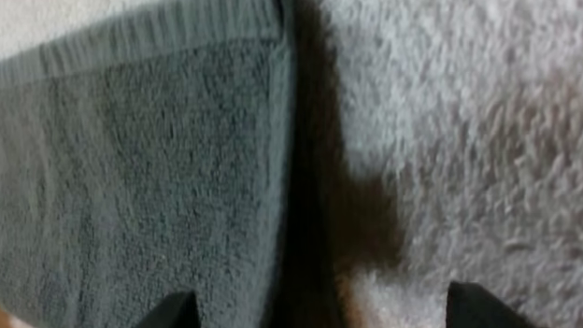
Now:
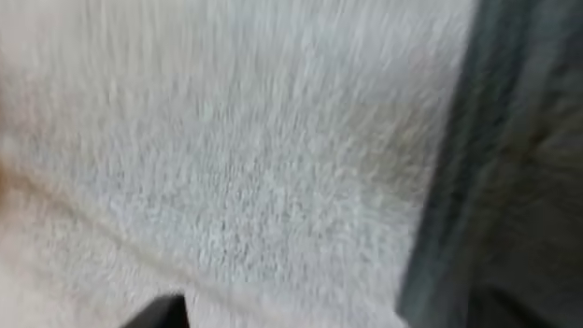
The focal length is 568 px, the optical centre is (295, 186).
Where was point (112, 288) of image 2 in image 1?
out of view
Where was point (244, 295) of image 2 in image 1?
out of view
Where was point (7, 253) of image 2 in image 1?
out of view
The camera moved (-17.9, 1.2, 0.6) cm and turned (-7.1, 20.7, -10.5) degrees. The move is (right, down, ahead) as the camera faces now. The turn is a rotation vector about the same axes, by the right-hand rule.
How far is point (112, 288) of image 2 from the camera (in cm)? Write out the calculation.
In image 1: out of view, so can't triangulate
Depth ~ 28.8 cm
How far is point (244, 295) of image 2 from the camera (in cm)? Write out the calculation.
In image 1: out of view, so can't triangulate
Depth ~ 24.8 cm
